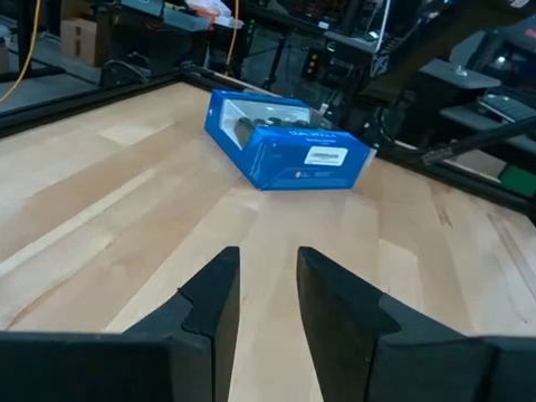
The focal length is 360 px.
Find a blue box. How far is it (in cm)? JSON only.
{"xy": [290, 140], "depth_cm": 44.6}
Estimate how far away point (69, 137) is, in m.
0.444
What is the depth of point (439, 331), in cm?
6.1
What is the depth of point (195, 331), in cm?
6.1
